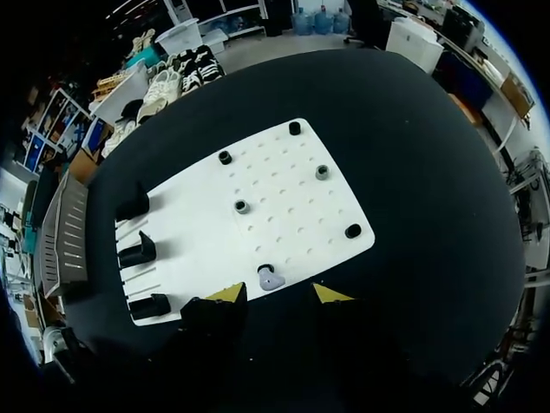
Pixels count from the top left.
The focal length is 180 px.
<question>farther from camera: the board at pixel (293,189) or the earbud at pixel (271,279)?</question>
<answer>The board.</answer>
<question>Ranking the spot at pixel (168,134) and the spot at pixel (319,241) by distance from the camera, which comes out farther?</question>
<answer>The spot at pixel (168,134).</answer>
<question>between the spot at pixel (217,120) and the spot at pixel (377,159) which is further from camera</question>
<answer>The spot at pixel (217,120).</answer>
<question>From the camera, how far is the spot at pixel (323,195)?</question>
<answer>16.3 cm.</answer>
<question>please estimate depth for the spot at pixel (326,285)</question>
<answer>14.7 cm.</answer>
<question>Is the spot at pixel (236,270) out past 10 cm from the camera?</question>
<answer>Yes.</answer>
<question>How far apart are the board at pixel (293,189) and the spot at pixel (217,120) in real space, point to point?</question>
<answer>15.4 cm.</answer>
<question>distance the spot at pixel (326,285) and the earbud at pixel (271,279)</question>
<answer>6.1 cm.</answer>
